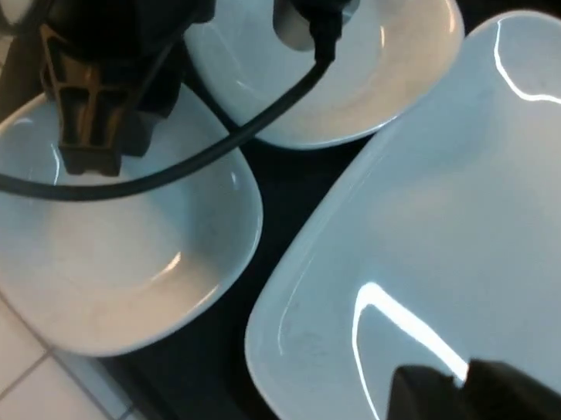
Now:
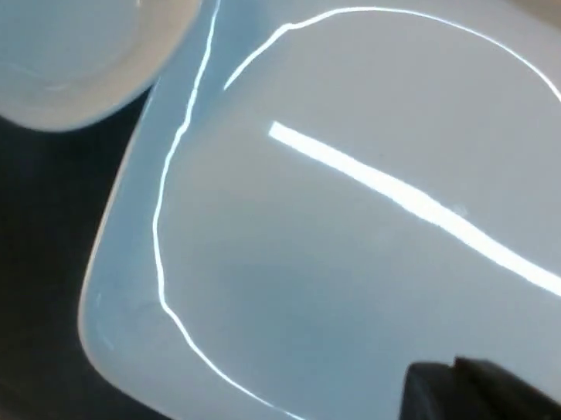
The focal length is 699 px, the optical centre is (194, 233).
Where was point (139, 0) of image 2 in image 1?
[371, 61]
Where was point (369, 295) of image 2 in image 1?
hidden
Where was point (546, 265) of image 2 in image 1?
out of view
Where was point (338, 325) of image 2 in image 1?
hidden
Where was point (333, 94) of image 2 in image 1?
[536, 192]
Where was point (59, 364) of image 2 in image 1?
[204, 370]
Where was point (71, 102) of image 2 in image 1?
[290, 129]
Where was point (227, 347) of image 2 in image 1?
[376, 402]
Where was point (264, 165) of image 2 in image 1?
[454, 239]
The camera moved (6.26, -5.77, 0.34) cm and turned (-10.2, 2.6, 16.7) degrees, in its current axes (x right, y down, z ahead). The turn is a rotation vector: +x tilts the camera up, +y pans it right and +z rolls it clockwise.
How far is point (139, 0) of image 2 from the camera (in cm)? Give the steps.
Same point in image 1: (371, 61)
Lens distortion: small
Without the rotation = (371, 61) rotated by (10.2, -2.6, -16.7) degrees = (270, -118)
Shift in x = 270 - 139 = 131 px
Pixels from centre = 270 - 194 = 76 px
Depth = (focal length × move right - pixels from centre × move ahead) / shift = (699 × 6.26 - 76 × 0.34) / 131 = (4375.74 - 25.84) / 131 = 4349.9 / 131 = 33.2 cm
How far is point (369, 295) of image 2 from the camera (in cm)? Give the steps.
Same point in image 1: hidden, so can't triangulate
Estimated depth ≈ 32.4 cm
